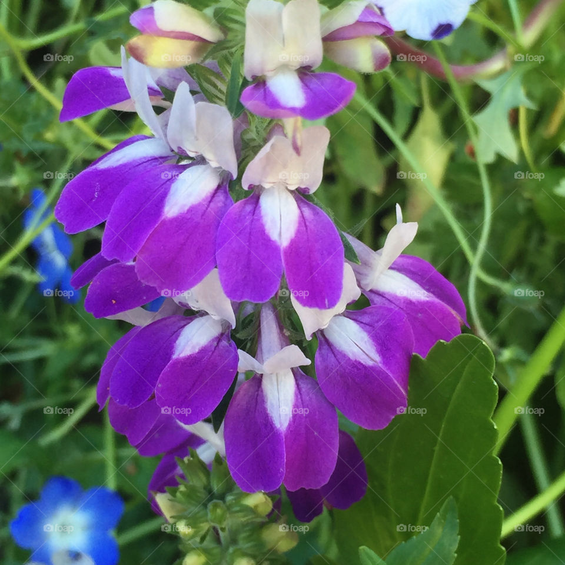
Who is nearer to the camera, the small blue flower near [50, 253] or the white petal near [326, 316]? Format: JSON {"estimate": "white petal"}
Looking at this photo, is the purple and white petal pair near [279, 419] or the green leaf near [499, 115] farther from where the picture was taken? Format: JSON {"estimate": "green leaf"}
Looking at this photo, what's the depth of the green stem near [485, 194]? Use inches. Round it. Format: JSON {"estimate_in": 5}
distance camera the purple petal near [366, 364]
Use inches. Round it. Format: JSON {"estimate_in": 4}
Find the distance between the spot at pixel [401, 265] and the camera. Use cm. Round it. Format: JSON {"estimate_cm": 10}
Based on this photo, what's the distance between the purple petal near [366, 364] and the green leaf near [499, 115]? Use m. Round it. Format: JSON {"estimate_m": 0.05}
